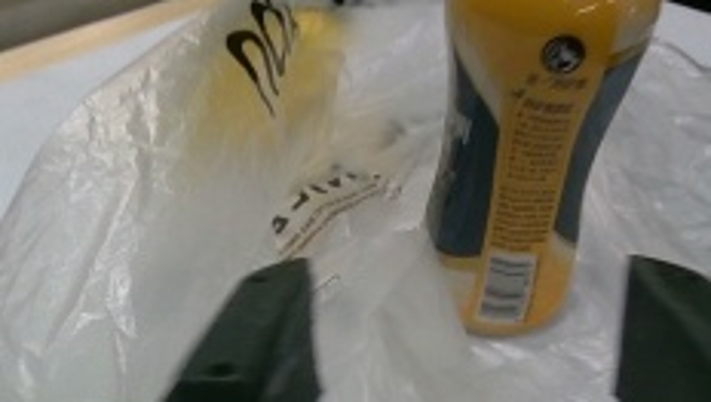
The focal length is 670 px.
Input: Let me know whether the bottle at column 531, row 115 is farther from the camera than 9 cm. Return a boolean. Answer 'not visible' if you can't see it.
Output: true
Input: Which one is closer to the lens, pixel column 476, row 231 or pixel column 507, row 65, in this image?
Output: pixel column 507, row 65
Input: Report the depth value at pixel column 635, row 314. I need it in centimetres.
Output: roughly 9.1 cm
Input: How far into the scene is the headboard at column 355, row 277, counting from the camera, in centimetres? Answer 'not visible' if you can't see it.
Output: not visible
